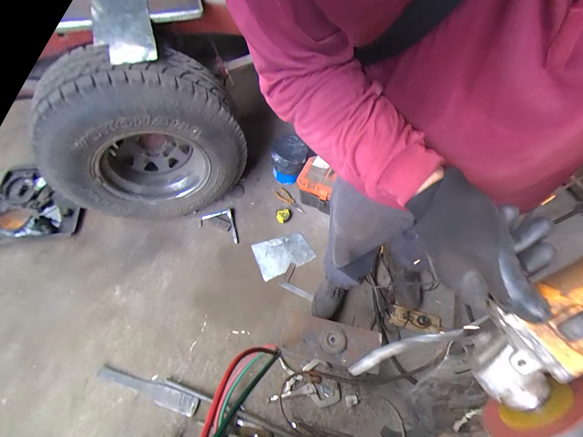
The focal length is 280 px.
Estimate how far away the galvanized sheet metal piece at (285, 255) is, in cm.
134.1
